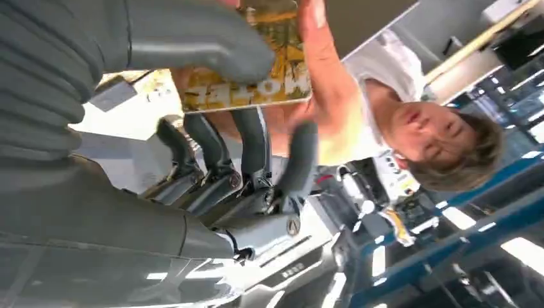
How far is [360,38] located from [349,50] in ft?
0.049

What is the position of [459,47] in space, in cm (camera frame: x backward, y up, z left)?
(-217.3, 85.7, -148.1)

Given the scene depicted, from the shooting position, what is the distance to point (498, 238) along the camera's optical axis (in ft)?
10.293

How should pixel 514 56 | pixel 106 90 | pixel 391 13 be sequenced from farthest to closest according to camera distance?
1. pixel 514 56
2. pixel 106 90
3. pixel 391 13

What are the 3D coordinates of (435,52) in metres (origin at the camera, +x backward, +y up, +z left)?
(-2.274, 0.859, -1.352)

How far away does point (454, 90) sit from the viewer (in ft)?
7.942

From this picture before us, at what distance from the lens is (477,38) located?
211.1 centimetres

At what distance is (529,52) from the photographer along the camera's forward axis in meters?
2.174

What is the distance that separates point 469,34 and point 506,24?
0.231 metres

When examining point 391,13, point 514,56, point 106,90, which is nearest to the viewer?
point 391,13

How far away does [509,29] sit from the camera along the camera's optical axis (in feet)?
7.188

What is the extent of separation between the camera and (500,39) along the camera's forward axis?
87.76 inches

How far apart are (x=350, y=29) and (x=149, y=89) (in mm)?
386

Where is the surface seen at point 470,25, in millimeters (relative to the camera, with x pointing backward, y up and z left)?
(-2171, 1035, -1567)

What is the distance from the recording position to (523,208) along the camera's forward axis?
9.846ft

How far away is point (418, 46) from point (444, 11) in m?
0.304

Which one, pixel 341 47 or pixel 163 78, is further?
pixel 163 78

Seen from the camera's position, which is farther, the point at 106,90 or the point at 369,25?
the point at 106,90

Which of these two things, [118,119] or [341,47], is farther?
[118,119]

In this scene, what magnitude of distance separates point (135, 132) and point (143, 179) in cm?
102.7

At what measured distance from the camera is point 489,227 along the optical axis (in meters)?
3.105

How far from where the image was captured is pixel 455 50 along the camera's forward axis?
220.8cm

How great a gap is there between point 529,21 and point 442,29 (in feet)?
2.075
